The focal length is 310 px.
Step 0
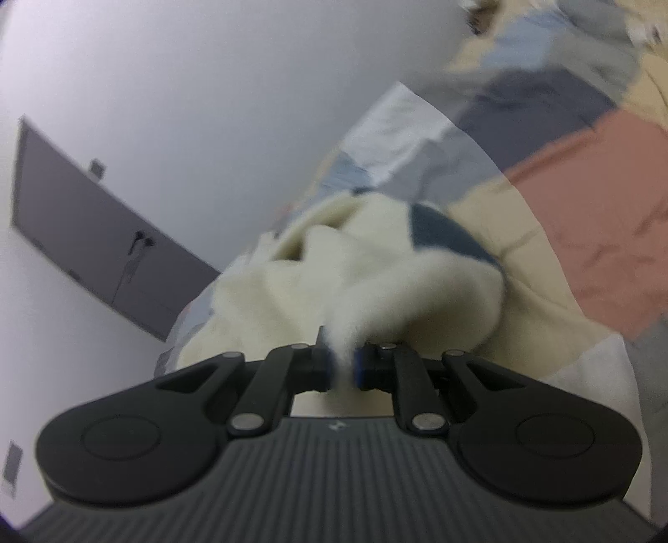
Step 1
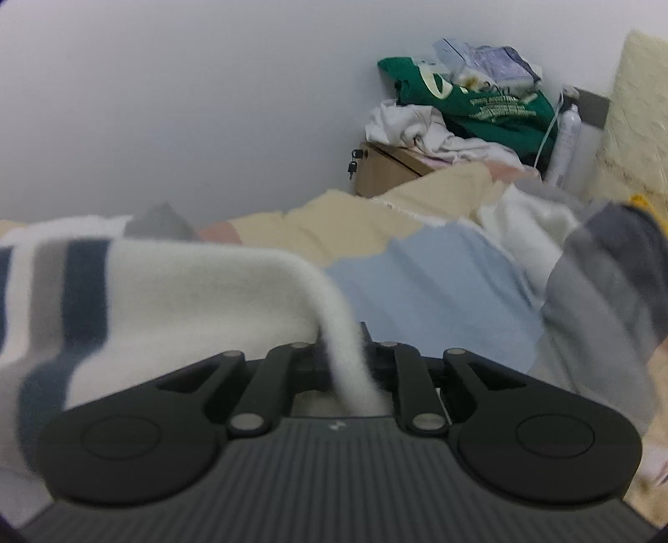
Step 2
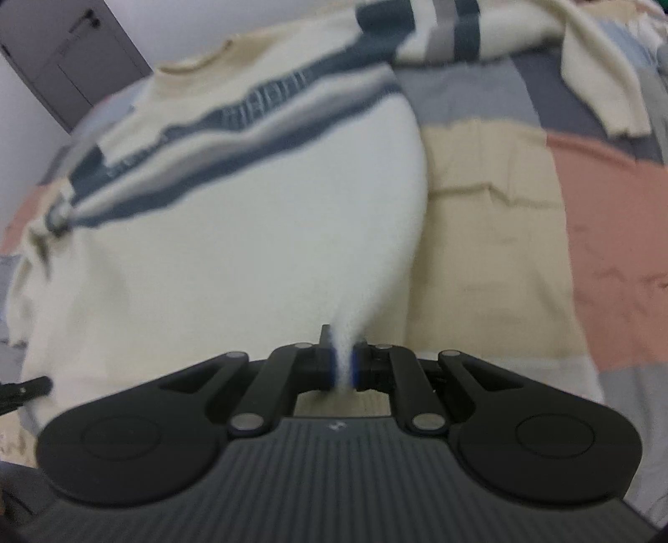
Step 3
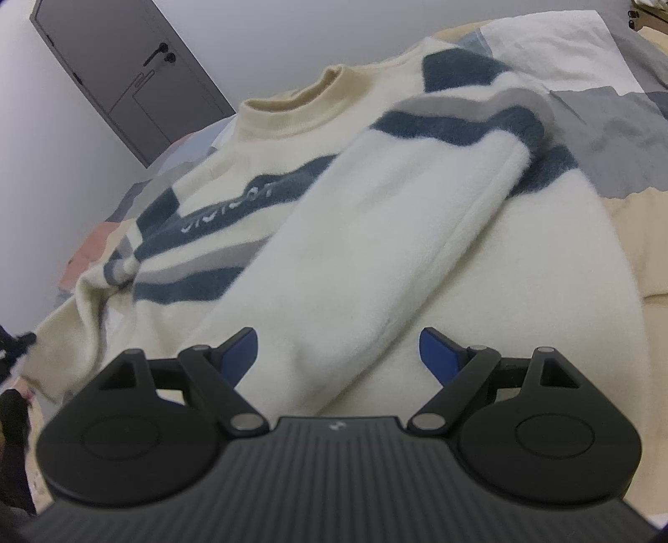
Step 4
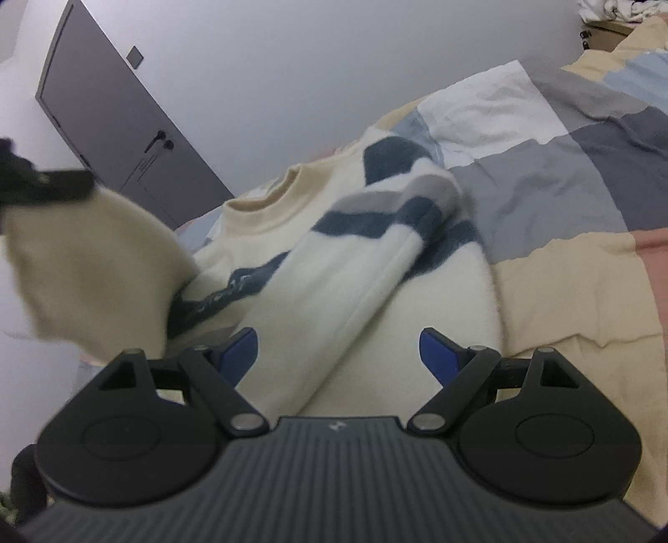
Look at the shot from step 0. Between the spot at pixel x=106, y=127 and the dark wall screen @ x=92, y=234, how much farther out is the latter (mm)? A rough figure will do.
352

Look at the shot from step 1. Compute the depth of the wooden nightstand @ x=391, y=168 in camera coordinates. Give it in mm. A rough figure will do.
634

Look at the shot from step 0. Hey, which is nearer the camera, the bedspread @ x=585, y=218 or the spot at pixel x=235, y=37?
bedspread @ x=585, y=218

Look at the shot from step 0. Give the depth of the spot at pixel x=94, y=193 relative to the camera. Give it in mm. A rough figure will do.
1209

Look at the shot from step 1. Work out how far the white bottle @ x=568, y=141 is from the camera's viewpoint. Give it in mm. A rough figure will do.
525

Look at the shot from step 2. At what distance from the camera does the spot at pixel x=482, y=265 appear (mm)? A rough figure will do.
187

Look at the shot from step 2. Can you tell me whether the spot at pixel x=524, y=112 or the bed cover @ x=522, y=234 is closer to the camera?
bed cover @ x=522, y=234

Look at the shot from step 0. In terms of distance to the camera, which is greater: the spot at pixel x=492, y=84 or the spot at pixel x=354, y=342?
spot at pixel x=492, y=84

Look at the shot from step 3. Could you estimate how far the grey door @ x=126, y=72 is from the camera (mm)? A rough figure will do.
1086

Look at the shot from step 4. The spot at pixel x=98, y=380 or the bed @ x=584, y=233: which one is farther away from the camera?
bed @ x=584, y=233

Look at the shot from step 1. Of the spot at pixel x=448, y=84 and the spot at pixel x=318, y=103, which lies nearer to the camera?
spot at pixel x=448, y=84

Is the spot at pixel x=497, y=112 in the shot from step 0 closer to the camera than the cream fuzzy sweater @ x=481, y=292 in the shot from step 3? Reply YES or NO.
NO

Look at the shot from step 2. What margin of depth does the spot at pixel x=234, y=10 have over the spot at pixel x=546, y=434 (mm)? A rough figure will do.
740

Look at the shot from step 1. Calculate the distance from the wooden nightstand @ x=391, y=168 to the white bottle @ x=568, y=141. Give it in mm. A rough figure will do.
429

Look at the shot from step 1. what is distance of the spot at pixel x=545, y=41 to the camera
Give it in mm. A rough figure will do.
603

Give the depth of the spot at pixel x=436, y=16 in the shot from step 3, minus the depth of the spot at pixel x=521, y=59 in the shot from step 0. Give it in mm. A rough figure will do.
353

